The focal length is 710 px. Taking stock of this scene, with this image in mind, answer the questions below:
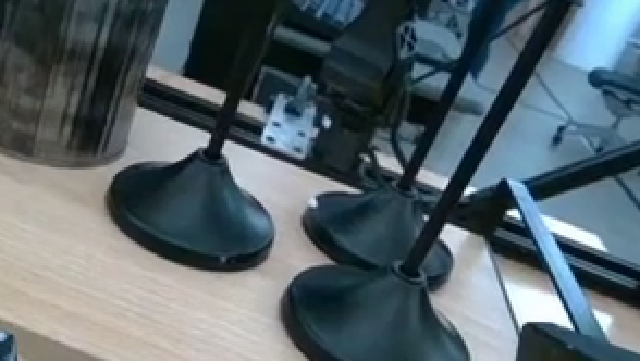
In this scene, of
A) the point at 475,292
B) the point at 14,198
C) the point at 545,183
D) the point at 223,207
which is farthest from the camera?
the point at 545,183

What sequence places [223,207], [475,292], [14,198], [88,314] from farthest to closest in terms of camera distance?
[475,292]
[223,207]
[14,198]
[88,314]

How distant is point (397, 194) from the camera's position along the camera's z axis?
31.1 centimetres

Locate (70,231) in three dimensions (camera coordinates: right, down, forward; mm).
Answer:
(-87, 18, 235)

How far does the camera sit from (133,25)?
262 millimetres

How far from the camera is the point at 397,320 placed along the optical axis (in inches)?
9.20

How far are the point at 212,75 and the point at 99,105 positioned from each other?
0.858 m

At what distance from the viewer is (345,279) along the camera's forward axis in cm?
24.9

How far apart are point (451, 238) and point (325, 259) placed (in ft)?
0.308

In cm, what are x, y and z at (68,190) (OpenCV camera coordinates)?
(-9.6, 0.3, 25.8)

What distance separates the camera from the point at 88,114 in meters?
0.267

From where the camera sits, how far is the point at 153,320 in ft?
0.689

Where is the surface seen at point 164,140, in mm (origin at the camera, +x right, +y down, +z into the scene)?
(-76, -20, 336)

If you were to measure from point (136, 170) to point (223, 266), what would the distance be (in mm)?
58

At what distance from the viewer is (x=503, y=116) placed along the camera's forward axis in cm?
21.9

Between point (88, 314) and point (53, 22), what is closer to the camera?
point (88, 314)

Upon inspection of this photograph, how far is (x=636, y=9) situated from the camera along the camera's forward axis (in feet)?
17.626

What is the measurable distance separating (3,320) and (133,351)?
3.8 cm

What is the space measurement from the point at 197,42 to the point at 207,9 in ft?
0.173

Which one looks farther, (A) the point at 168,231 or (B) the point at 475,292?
(B) the point at 475,292

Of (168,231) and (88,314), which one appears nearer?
(88,314)

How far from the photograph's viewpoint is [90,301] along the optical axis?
205mm
